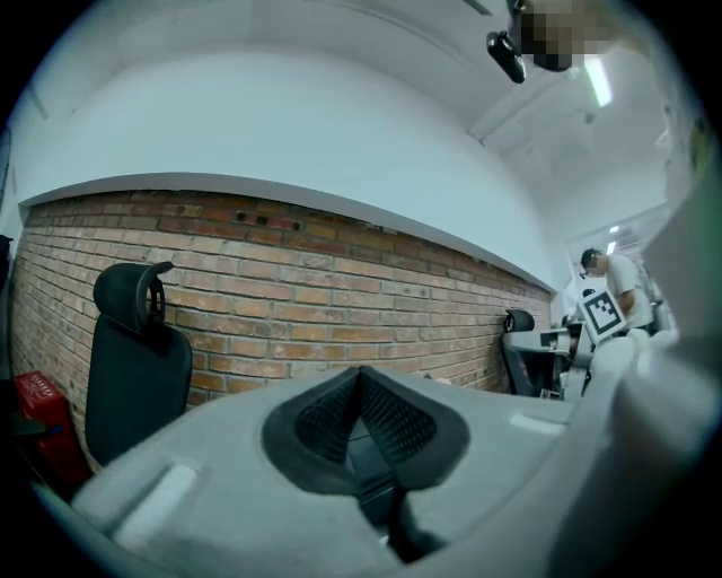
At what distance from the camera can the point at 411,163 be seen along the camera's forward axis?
2.023 feet

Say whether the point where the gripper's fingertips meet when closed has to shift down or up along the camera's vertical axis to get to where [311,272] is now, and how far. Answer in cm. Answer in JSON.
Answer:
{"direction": "up", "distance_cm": 9.9}

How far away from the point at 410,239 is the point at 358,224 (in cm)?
24.4

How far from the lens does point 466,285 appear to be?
820 millimetres

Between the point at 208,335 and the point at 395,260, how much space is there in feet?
2.266

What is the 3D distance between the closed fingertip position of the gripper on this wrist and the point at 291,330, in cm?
43.5

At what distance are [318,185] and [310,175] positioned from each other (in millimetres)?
43

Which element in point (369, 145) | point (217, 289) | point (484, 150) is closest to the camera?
point (217, 289)

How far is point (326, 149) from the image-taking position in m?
0.474

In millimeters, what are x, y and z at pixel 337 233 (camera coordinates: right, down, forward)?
(-81, -194, 595)

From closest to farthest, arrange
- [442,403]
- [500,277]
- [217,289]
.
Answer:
[442,403]
[217,289]
[500,277]

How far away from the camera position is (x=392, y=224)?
1.971 feet

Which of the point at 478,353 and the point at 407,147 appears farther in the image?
the point at 478,353

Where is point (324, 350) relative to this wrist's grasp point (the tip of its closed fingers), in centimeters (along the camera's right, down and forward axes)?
(-12.0, 14.6, 39.6)

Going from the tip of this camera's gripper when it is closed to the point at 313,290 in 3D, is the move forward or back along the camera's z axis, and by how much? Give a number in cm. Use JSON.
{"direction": "forward", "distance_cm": 41.8}

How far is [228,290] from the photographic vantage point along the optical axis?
430 millimetres

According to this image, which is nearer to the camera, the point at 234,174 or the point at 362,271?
the point at 234,174

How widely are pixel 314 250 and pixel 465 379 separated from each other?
3.013 ft

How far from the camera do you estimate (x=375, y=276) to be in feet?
2.034

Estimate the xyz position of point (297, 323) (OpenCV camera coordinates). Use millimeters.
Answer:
(-190, 111, 491)

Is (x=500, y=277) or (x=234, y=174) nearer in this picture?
(x=234, y=174)

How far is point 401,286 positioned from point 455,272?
361 mm

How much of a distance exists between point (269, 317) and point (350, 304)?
25.9 centimetres

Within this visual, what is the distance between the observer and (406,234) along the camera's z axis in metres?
0.713

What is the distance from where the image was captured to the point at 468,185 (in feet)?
2.555

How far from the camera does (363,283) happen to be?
1.959 feet

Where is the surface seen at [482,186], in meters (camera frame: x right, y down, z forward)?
(0.783, -0.642, 0.862)
